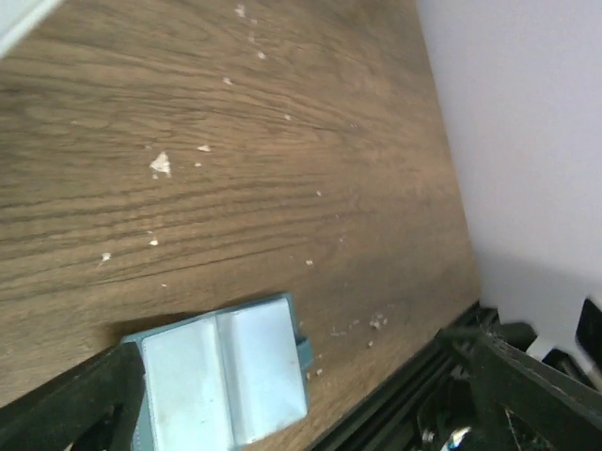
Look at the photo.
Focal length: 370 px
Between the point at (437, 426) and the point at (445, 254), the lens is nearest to the point at (437, 426).
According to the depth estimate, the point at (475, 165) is 74.4 centimeters from the camera.
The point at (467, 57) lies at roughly 73.5 centimeters from the camera.
